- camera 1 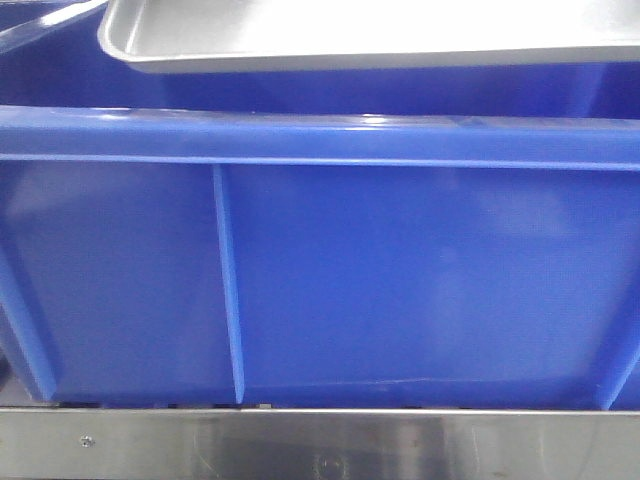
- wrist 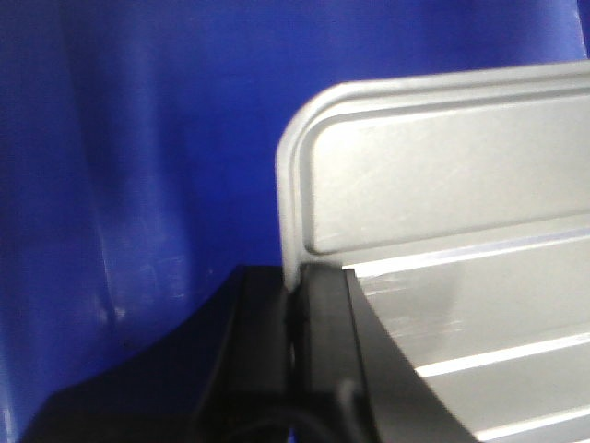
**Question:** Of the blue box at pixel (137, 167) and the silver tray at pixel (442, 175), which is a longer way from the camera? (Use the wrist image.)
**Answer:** The blue box.

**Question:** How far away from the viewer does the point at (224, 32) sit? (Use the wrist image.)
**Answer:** 30.1cm.

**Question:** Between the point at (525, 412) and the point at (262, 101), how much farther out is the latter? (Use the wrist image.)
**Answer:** 14.3cm.

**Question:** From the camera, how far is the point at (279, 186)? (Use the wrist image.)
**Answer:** 11.6cm.

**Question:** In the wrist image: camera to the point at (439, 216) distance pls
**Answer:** 13.3cm.

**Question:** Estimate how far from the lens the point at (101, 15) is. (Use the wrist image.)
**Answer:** 29.1cm.

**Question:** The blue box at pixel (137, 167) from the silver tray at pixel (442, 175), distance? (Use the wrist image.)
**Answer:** 21.5cm.

